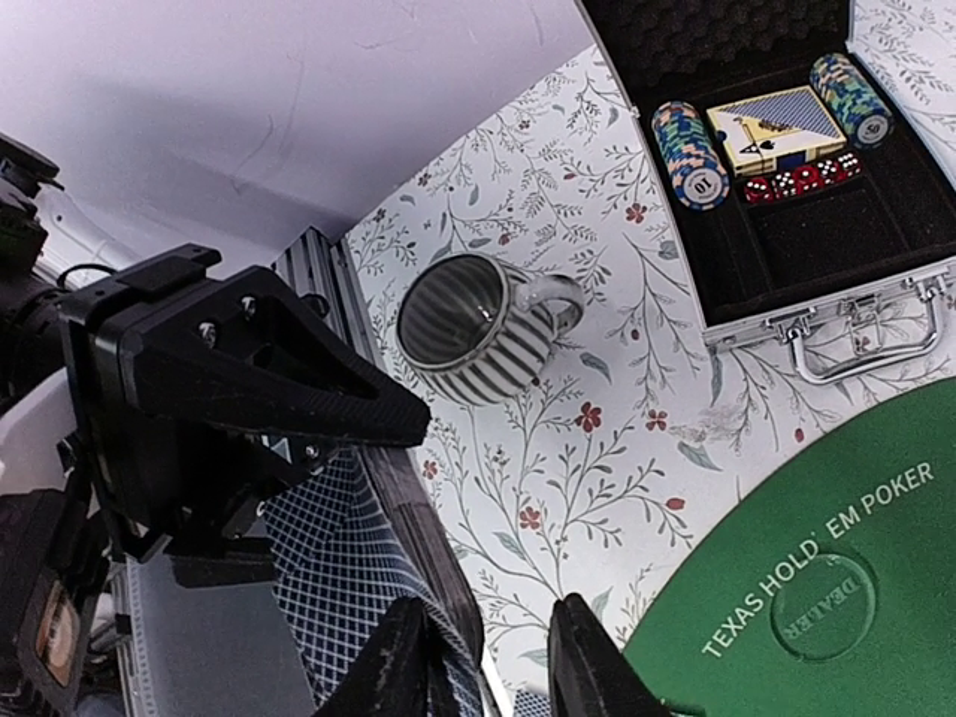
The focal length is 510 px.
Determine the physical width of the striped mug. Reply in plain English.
Roughly 10.5 centimeters.

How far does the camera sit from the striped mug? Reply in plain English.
Depth: 30.3 centimeters.

